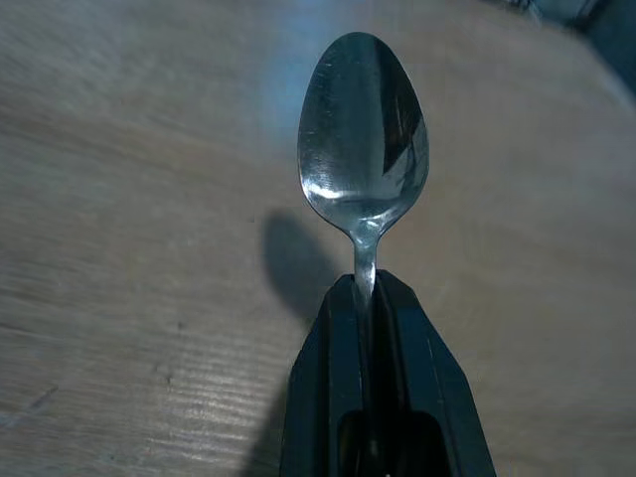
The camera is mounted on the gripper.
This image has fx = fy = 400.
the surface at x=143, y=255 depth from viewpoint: 5.6 in.
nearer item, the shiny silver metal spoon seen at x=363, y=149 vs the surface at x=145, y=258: The shiny silver metal spoon seen at x=363, y=149.
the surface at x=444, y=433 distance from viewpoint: 2.4 in.
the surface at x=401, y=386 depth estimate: 2.7 in.
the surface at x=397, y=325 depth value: 3.2 in.
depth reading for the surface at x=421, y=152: 4.5 in.
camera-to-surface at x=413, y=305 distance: 3.7 in.
